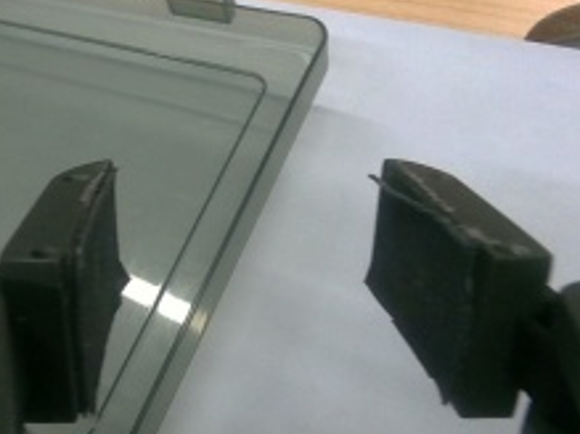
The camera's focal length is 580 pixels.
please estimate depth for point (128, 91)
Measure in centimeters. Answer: 19.2
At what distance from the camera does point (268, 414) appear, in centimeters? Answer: 14.1
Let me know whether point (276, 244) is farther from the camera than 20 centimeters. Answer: No
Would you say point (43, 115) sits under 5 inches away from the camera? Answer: No
